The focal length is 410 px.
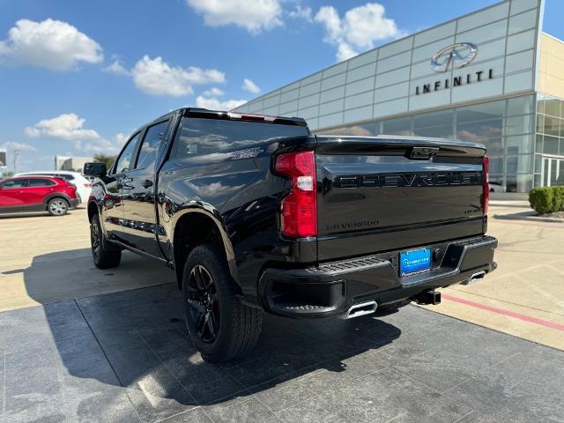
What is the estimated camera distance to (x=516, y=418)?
2.42 m

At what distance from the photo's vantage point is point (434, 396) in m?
2.65

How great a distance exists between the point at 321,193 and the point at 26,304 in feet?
12.8

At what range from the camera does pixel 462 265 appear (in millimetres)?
3059

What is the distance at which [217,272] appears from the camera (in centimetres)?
288

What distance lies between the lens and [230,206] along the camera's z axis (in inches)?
108

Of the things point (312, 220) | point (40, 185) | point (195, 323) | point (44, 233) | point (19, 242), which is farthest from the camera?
point (40, 185)

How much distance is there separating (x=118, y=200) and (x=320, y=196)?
348 centimetres

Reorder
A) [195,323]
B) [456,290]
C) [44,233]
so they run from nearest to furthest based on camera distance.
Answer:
[195,323]
[456,290]
[44,233]

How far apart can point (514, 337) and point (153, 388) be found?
2980 millimetres

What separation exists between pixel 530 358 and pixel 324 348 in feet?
5.19

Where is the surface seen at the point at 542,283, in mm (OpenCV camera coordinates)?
(3321, 916, 5273)

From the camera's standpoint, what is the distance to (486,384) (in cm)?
280

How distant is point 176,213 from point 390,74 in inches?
1253

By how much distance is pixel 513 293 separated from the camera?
4.83 meters

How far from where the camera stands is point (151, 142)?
457 centimetres

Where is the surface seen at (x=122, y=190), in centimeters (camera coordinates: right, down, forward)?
(-191, -25, 494)

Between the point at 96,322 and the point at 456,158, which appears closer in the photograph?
the point at 456,158

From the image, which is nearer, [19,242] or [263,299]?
[263,299]

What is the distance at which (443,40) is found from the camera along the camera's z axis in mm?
28391

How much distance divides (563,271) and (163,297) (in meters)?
5.48

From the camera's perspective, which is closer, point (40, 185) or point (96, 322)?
point (96, 322)

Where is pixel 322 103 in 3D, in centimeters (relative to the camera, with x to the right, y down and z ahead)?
(369, -993, 3803)
